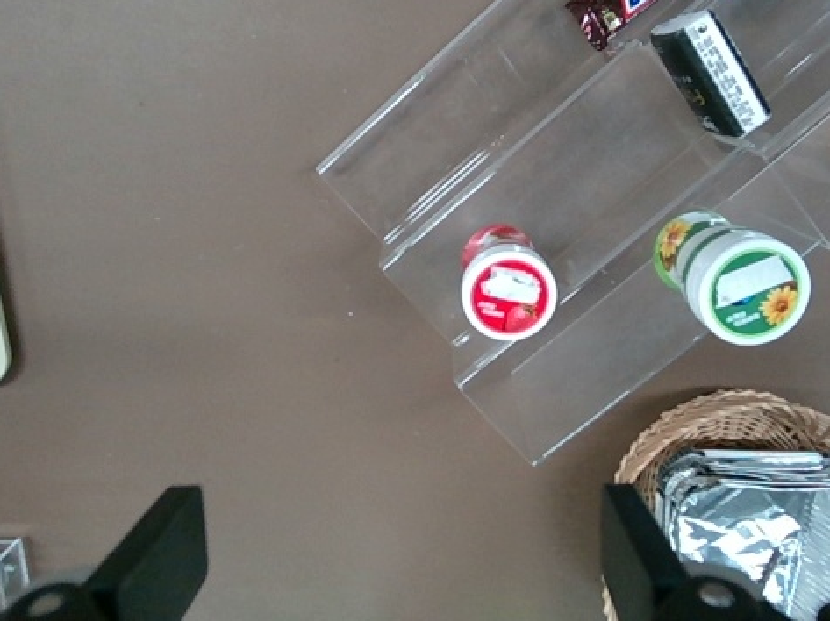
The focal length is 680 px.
Question: If the green gum at pixel [739, 283] and the red gum at pixel [509, 288] swapped places, on which side of the red gum at pixel [509, 288] would the green gum at pixel [739, 283] then be in the image, left or right?
Answer: left

Question: Does moving the green gum at pixel [739, 283] a short way to the right in the image take it farther from the red gum at pixel [509, 288]?
Answer: yes

